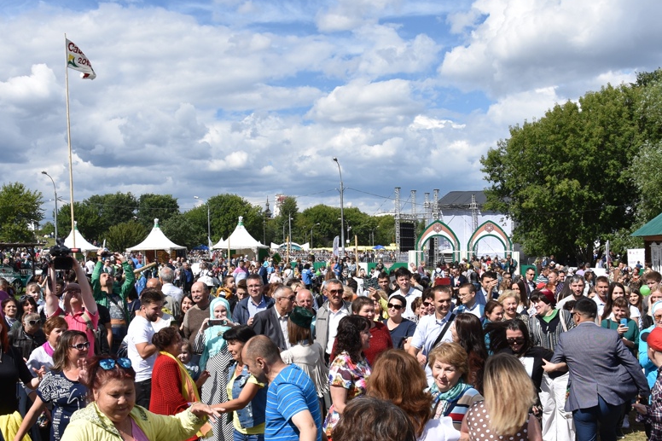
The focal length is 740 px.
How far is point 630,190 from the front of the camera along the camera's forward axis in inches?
1860

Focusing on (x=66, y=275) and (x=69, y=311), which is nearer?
(x=69, y=311)

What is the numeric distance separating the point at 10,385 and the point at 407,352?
155 inches

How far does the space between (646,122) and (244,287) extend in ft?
137

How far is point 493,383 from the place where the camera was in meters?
4.01

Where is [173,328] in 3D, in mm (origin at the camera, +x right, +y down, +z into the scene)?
(-1337, 931, 6431)

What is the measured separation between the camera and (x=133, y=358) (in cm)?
755

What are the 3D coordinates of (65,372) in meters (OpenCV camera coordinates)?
(-2.06, 1.19, 5.90)

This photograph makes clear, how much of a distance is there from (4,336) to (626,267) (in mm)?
22711

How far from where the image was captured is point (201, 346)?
335 inches

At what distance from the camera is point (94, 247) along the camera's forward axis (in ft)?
138

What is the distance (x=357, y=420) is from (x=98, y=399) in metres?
1.53

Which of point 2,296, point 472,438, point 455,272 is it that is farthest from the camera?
point 455,272

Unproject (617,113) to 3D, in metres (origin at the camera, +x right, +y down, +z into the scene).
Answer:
(18.39, -6.91, 47.14)

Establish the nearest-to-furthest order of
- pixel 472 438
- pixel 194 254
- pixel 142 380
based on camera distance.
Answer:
1. pixel 472 438
2. pixel 142 380
3. pixel 194 254

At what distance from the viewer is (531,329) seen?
833 cm

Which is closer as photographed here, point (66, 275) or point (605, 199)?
point (66, 275)

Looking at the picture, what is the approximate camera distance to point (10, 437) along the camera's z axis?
6018 millimetres

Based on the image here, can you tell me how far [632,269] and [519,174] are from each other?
27.6m

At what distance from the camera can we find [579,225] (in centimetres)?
4787

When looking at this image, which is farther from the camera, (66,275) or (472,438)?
(66,275)

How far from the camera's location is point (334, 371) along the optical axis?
4893mm

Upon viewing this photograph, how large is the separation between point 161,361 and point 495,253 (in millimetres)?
44488
